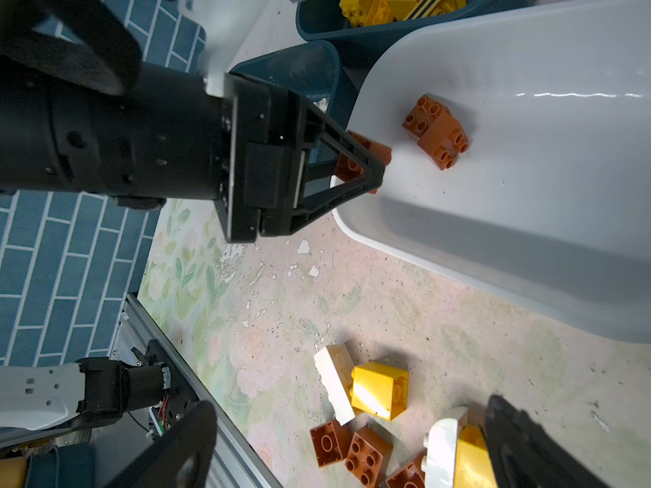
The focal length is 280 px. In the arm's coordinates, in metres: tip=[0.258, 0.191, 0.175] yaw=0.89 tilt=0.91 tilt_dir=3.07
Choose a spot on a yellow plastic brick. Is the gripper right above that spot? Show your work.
Yellow plastic brick: at (381, 382)
Spot straight below the gripper: (462, 362)
Offset right in the image ≈ -0.058 m
Offset up in the image ≈ -0.015 m
Image right, in the arm's axes = (cos(yaw), sin(yaw)) = (cos(0.89), sin(0.89)) = (0.629, 0.777)
Image up, in the arm's axes = (-sin(yaw), cos(yaw)) = (-0.777, 0.629)
Move = offset right · image right + offset up · image up = -0.058 · (0.629, 0.777) + (-0.015) · (-0.777, 0.629) = (-0.025, -0.055) m
Target = tip + move = (0.258, 0.191) + (-0.025, -0.055) = (0.233, 0.136) m
Length of the move = √((-0.025)² + (-0.055)²) = 0.060 m
Lined up (within 0.02 m)? 0.060 ≥ 0.02, so no
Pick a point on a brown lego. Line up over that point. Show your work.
Brown lego: at (367, 460)
Spot straight below the gripper: (462, 362)
Offset right in the image ≈ -0.080 m
Offset up in the image ≈ -0.078 m
Image right, in the arm's axes = (cos(yaw), sin(yaw)) = (cos(0.89), sin(0.89)) = (0.629, 0.777)
Image up, in the arm's axes = (-sin(yaw), cos(yaw)) = (-0.777, 0.629)
Move = offset right · image right + offset up · image up = -0.080 · (0.629, 0.777) + (-0.078) · (-0.777, 0.629) = (0.010, -0.111) m
Target = tip + move = (0.258, 0.191) + (0.010, -0.111) = (0.268, 0.080) m
Length of the move = √(0.010² + (-0.111)²) = 0.111 m
Lined up already (within 0.02 m)? 0.111 ≥ 0.02, so no
